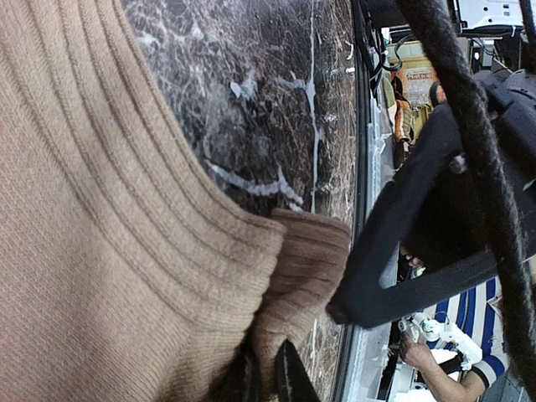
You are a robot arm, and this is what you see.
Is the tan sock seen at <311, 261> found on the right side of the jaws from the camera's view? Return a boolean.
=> true
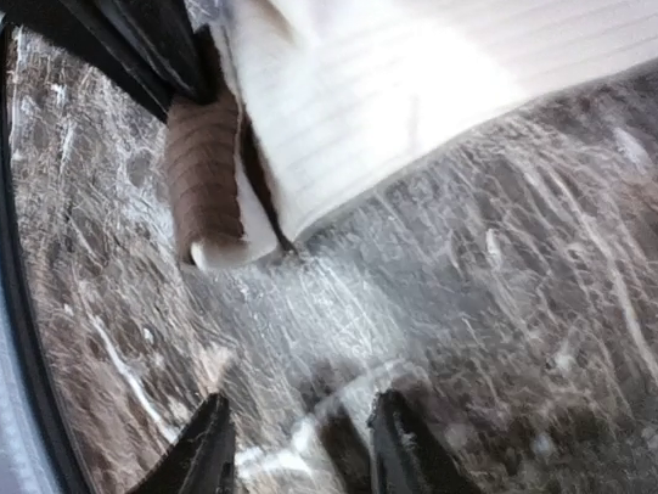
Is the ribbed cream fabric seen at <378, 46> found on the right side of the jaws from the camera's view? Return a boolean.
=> true
